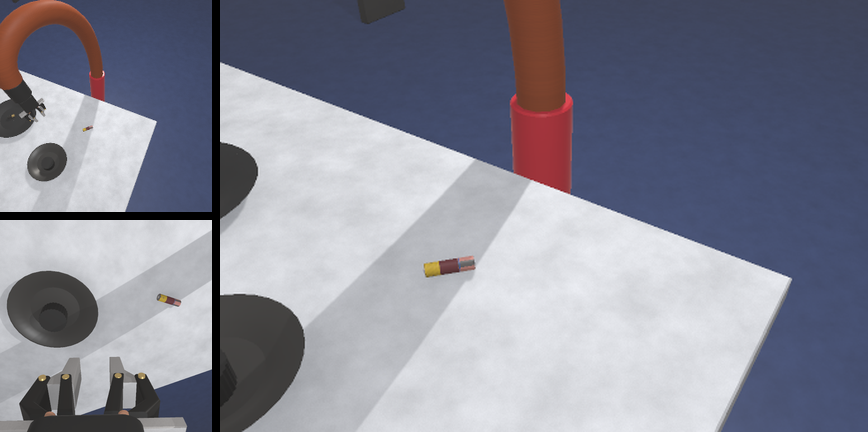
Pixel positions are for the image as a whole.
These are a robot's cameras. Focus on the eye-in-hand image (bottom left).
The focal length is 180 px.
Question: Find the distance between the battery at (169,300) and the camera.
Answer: Somewhere near 14.2 in.

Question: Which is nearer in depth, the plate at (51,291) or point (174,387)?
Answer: the plate at (51,291)

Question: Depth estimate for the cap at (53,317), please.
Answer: I'd estimate 13.3 in.

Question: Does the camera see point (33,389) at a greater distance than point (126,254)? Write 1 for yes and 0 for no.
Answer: 0

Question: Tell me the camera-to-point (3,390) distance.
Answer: 19.0 in, roughly.

